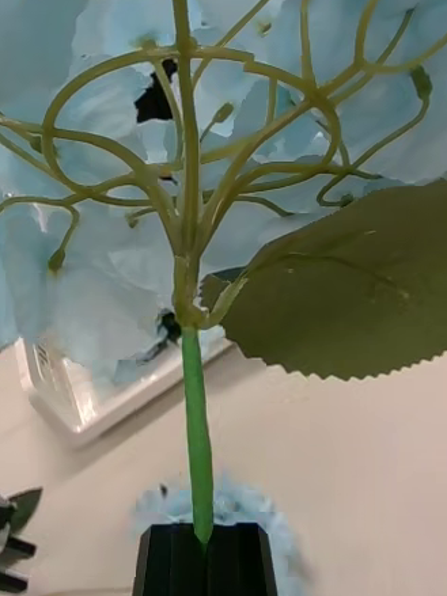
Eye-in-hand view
Prompt: Find the depth of the spot at (427, 410). Answer in centimetres. No need to be exact. Tell me briefly.
Response: 55 cm.

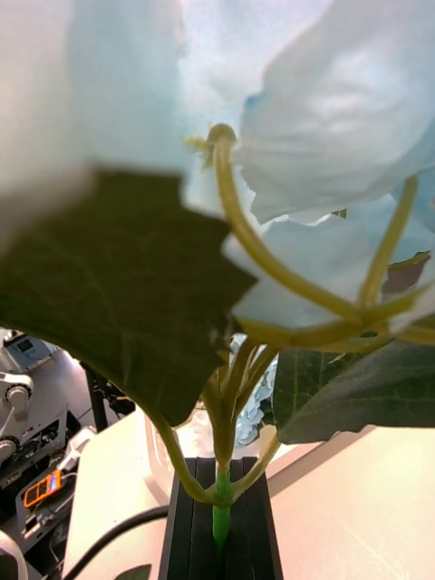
Prompt: Find the depth of the spot at (42, 548). Answer in centimetres. No need to be exact. Tell me briefly.
Response: 160 cm.

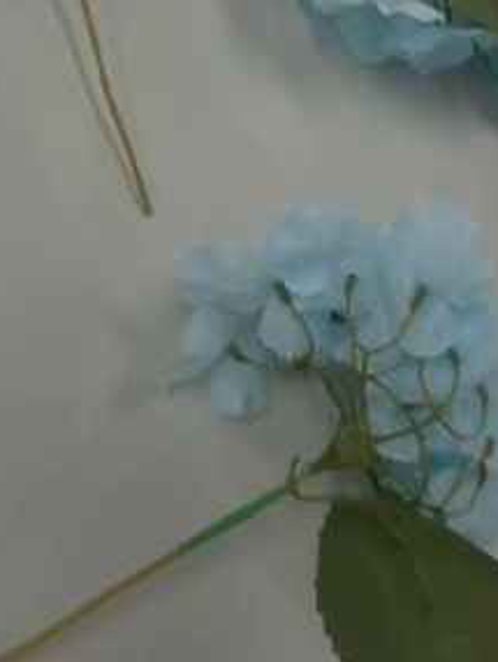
Prompt: Find the depth of the spot at (415, 619). Answer in centimetres. No need to be exact. Tell me briefly.
Response: 37 cm.

